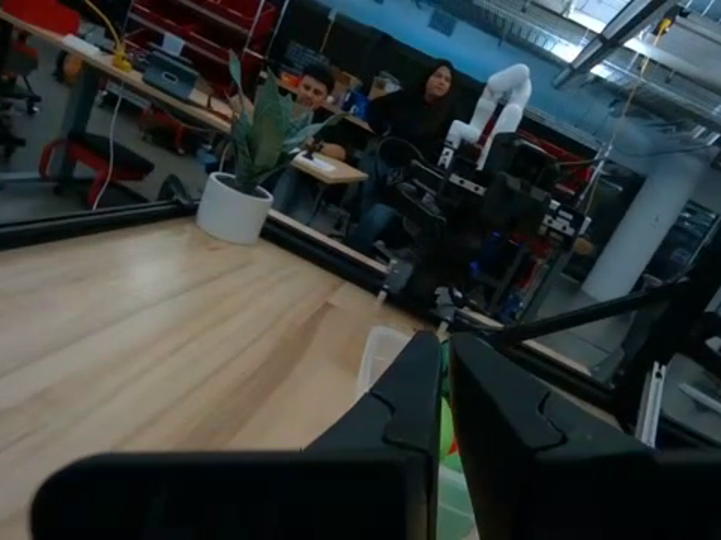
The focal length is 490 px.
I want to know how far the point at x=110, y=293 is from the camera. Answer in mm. 472
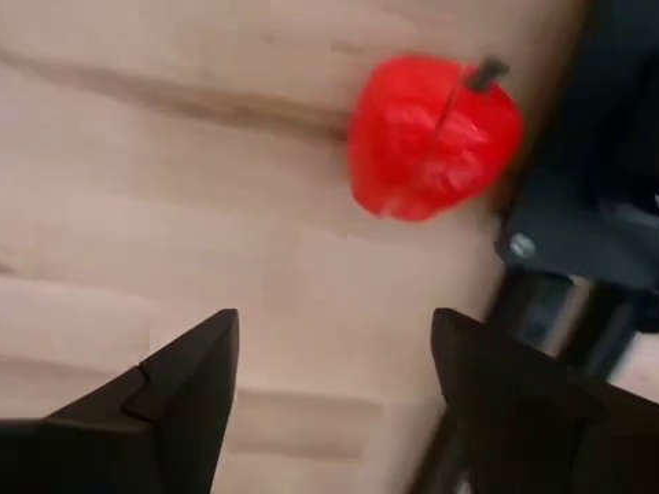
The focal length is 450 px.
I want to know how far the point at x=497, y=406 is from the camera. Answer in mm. 81
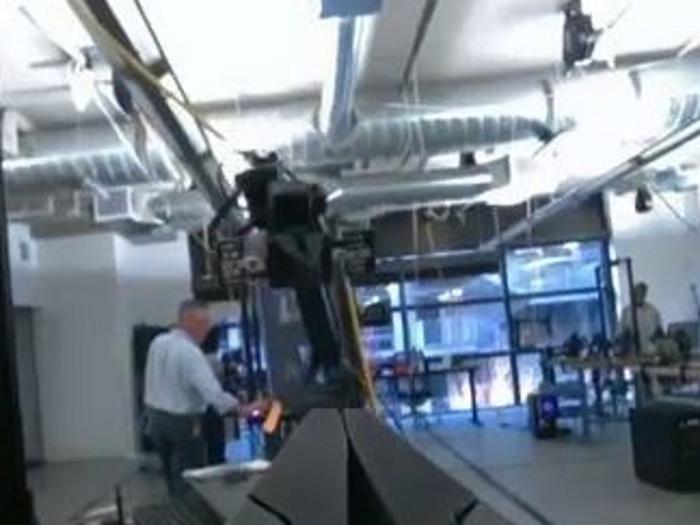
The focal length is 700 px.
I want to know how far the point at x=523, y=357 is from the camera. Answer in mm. 5755
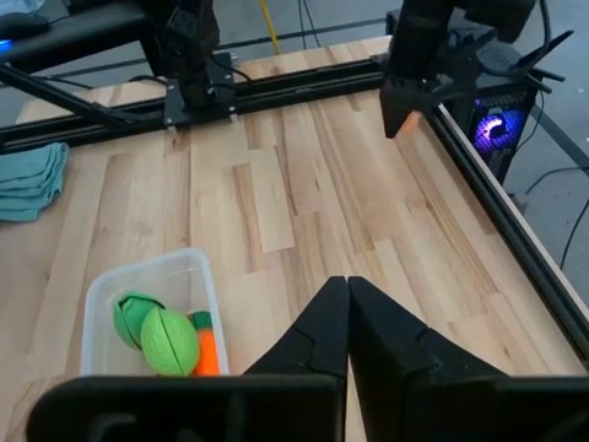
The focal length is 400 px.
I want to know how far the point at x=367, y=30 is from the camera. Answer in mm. 2691
